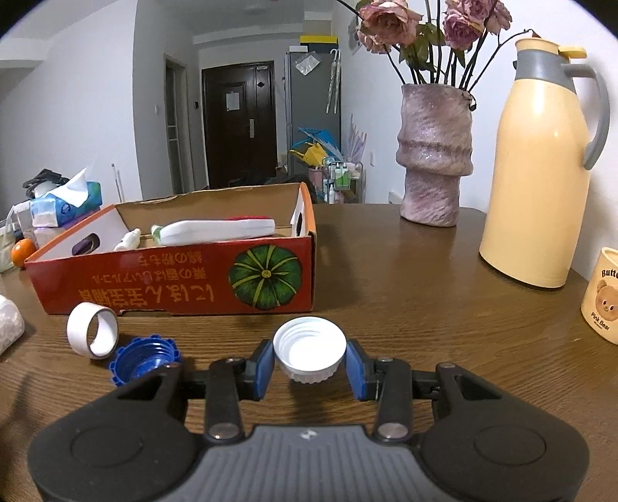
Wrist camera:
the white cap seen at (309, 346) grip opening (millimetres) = 36
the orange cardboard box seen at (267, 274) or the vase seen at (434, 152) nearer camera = orange cardboard box
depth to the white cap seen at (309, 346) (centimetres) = 14.6
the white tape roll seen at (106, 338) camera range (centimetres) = 19.9
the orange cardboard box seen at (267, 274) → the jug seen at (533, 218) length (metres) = 0.294
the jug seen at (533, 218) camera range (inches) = 9.8
